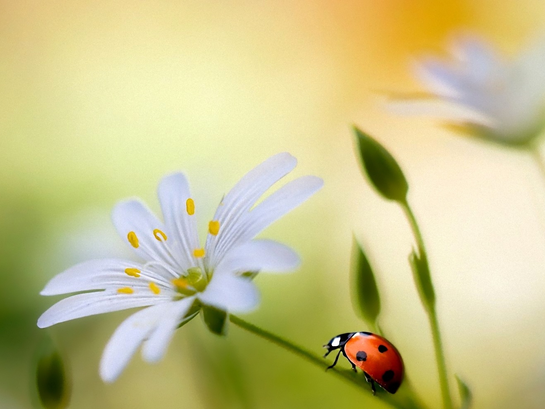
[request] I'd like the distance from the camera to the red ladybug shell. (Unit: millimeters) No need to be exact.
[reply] 86 mm
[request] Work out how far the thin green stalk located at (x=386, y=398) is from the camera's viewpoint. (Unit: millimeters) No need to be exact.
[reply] 85 mm
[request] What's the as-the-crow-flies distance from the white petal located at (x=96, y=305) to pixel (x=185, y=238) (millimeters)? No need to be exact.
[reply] 13 mm
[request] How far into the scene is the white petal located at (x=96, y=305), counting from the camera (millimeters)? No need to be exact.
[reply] 86 mm
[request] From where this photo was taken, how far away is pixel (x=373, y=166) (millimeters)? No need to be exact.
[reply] 89 mm
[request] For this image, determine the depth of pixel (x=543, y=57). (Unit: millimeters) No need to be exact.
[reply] 114 mm
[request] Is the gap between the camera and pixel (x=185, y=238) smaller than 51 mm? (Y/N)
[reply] N
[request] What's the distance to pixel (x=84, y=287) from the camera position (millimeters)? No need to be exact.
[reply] 88 mm
